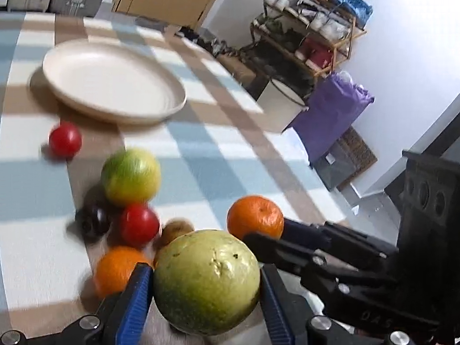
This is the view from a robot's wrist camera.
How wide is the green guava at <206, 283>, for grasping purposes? About 1.7 inches
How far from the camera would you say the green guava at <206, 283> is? About 3.9 inches
